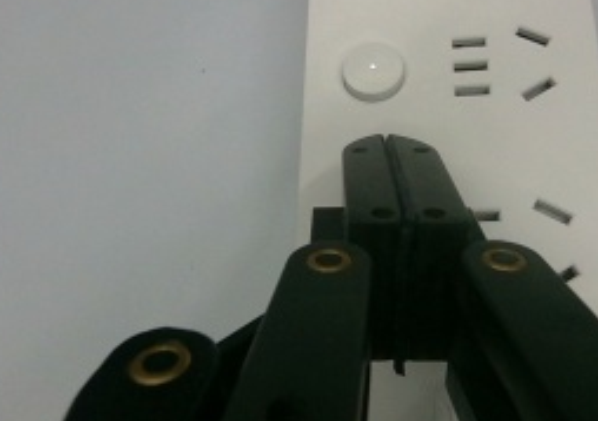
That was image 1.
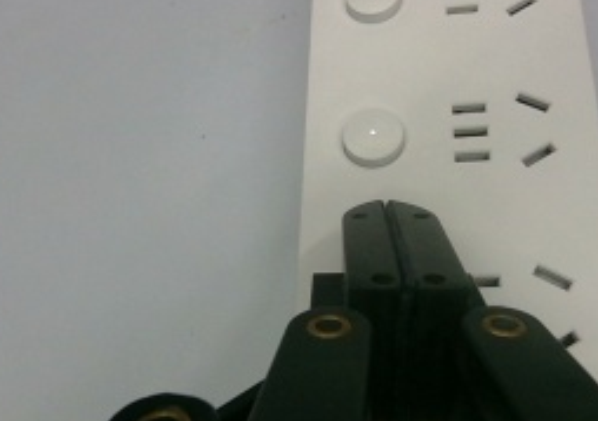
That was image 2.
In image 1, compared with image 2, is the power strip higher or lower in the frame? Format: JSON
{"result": "higher"}
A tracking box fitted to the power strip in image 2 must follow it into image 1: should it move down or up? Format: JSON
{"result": "up"}
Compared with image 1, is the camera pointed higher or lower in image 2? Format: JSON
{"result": "higher"}
